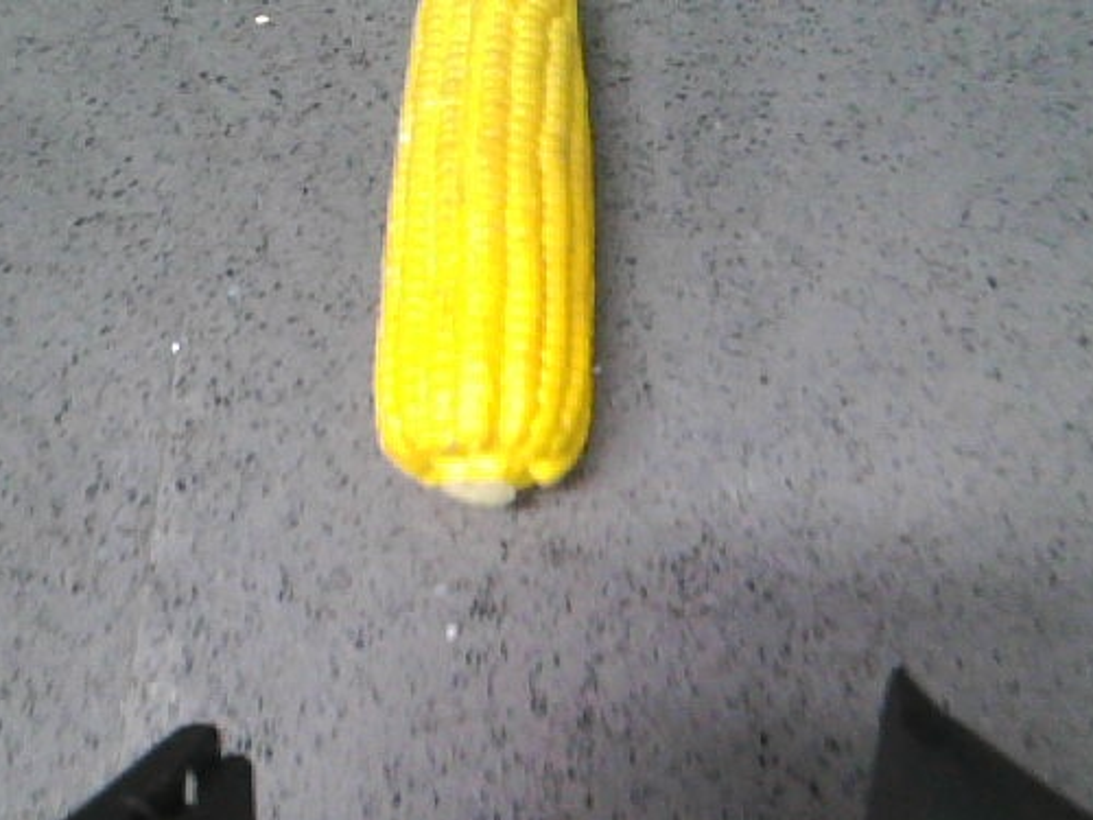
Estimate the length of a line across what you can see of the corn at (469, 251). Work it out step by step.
Actual span ~ 4.9 cm
Endpoints: (386, 249), (592, 254)
Span in pixels = sqrt((592 - 386)**2 + (254 - 249)**2) = 206 px
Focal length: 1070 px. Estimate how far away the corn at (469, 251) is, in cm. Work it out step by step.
Distance = focal length * actual span / span in pixels = 1070 * 4.9 / 206 = 25.5 cm
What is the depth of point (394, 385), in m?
0.243
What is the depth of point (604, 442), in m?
0.279
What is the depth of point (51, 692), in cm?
26.0
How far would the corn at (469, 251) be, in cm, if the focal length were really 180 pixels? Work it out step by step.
Distance = focal length * actual span / span in pixels = 180 * 4.9 / 206 = 4.3 cm
